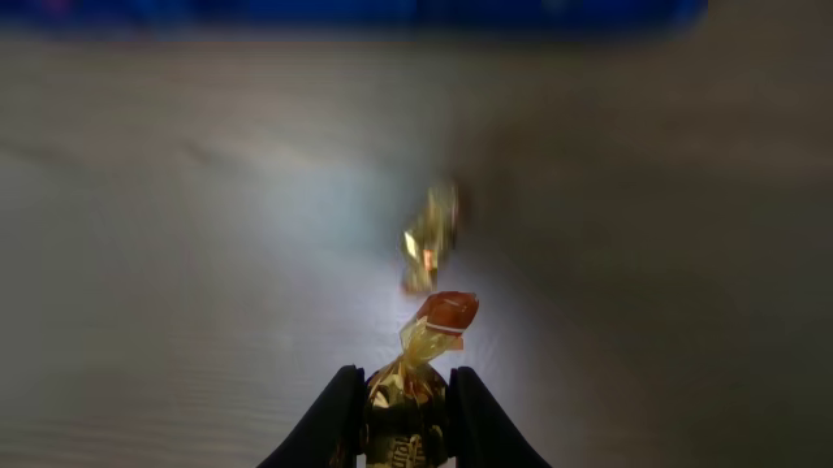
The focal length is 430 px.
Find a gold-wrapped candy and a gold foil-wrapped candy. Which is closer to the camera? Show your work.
Gold-wrapped candy: at (432, 232), depth: about 20.4 cm
Gold foil-wrapped candy: at (406, 416), depth: about 8.1 cm
Depths: 8.1 < 20.4
Closer to the camera: gold foil-wrapped candy
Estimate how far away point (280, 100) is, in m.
0.201
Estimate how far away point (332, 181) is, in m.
0.205
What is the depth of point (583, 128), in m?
0.194
